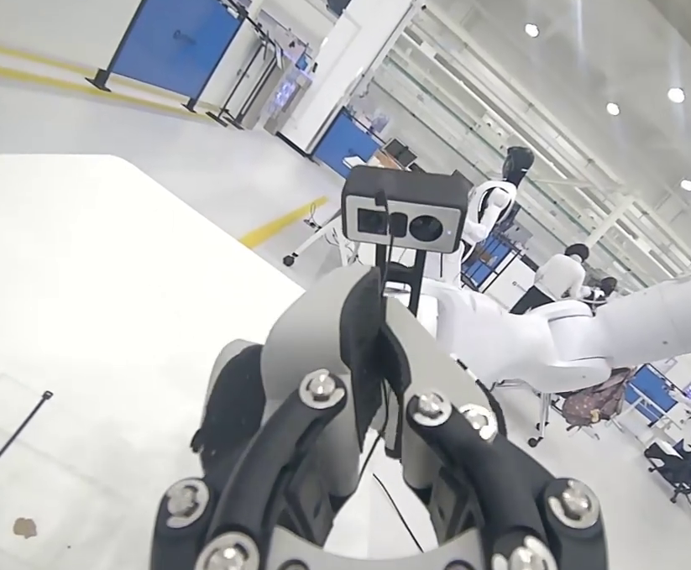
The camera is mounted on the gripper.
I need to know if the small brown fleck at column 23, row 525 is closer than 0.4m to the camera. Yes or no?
yes
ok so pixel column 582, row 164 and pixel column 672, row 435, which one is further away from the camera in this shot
pixel column 582, row 164
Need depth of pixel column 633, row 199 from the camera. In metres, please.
4.89m
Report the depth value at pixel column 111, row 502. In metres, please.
0.27m
